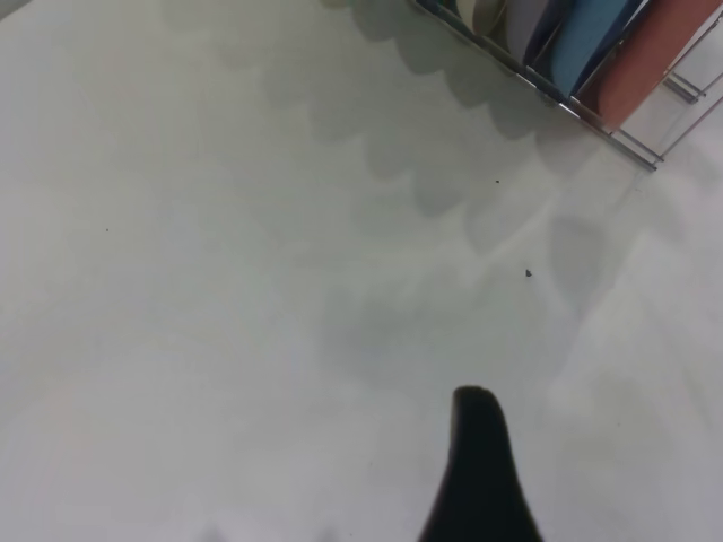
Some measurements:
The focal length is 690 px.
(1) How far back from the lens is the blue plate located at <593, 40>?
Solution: 39.6 cm
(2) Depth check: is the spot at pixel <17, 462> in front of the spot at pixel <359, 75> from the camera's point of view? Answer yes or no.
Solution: yes
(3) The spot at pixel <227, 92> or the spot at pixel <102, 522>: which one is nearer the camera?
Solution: the spot at pixel <102, 522>
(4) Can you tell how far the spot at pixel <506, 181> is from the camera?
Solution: 45.6 cm
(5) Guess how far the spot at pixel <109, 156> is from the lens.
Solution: 38.7 cm
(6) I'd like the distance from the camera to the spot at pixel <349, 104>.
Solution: 44.8 cm
